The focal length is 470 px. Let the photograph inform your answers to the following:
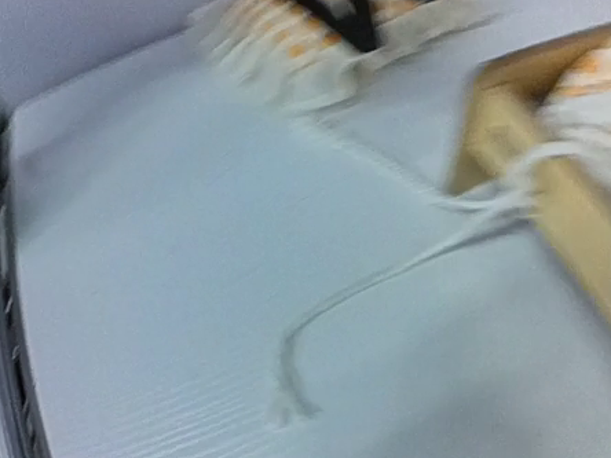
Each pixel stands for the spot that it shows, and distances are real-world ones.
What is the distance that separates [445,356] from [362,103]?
0.213m

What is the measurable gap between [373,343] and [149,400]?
0.461ft

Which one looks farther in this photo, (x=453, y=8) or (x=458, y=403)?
(x=453, y=8)

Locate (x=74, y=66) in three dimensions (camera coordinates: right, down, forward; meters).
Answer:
(-0.249, -0.176, 0.451)

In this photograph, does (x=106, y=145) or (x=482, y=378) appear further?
(x=106, y=145)

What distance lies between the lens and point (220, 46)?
0.403 m

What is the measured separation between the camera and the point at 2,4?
0.355 meters

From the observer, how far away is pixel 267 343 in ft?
0.908

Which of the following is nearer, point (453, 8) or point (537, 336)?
point (537, 336)

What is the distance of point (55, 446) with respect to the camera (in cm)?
25.1

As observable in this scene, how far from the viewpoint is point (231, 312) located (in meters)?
0.290

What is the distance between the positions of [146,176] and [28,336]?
0.492 feet

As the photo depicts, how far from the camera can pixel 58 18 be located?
399mm

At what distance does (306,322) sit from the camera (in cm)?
28.2

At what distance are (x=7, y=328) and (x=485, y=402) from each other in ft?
1.073

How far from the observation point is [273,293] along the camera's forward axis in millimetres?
294

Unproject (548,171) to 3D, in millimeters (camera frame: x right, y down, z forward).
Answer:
(119, -30, 211)
